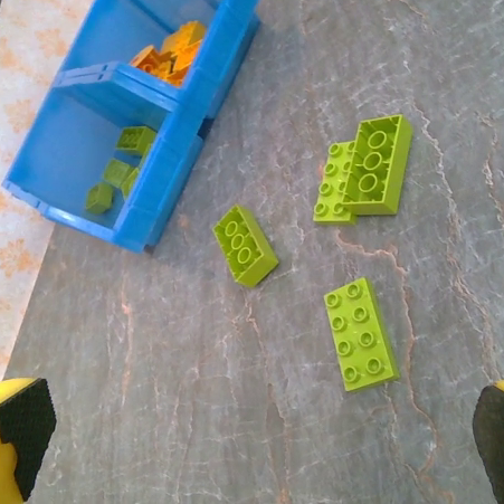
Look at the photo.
Whats the length of the lime green lego at (365, 353)
[centimeters] Digits only. Answer: 6.2
Tell me how wide the lime green lego at (365, 353) is. [centimeters] Digits only. Answer: 3.3
The lime green brick at (136, 140) is how far from the blue bin at (100, 95) in centimeters? Digits only. Answer: 6.8
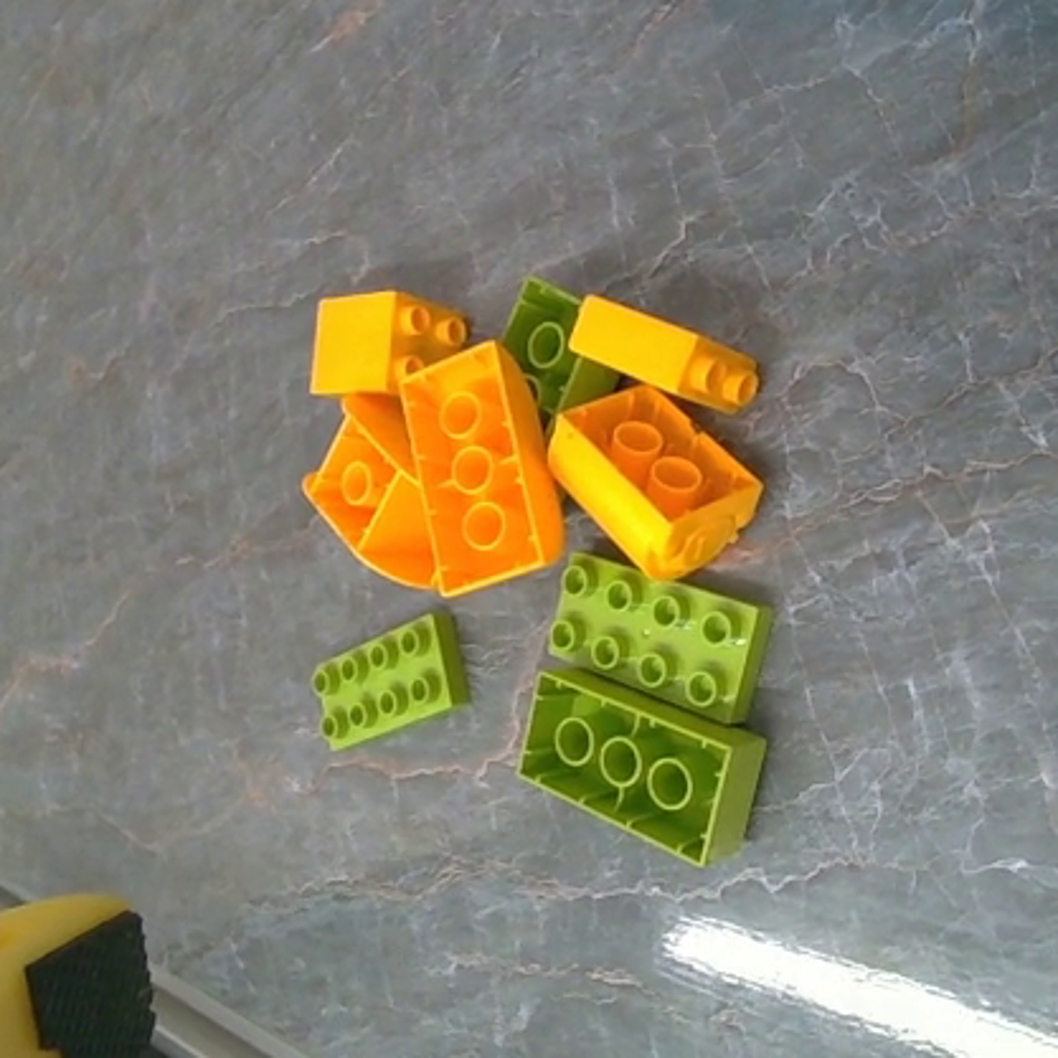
Whats the length of the orange lego at (663, 488)
[centimeters] Digits only. Answer: 5.3
Tell me how wide the green brick at (399, 678) is. [centimeters] Digits only. Answer: 3.1
The orange lego at (663, 488) is how far from the green brick at (399, 678) in centimeters? Digits only. Answer: 13.0
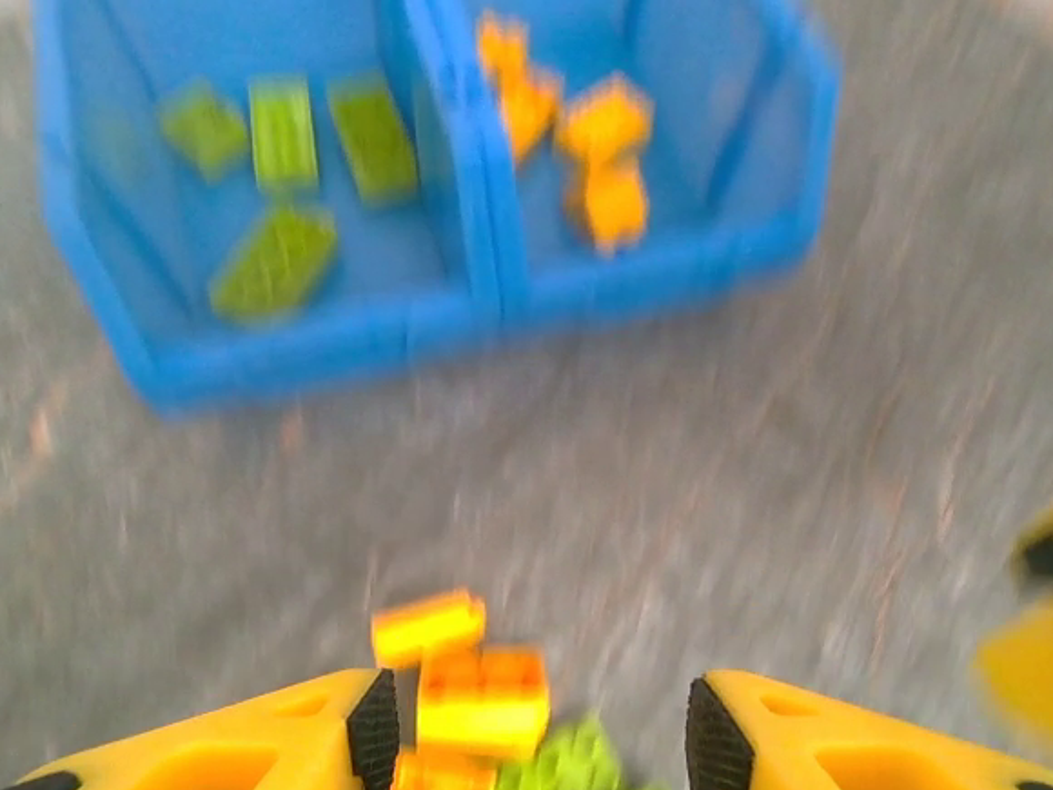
The lime green lego at (273, 273) is how far from the orange lego at (445, 622) in centimeters? Digits only. Answer: 18.5
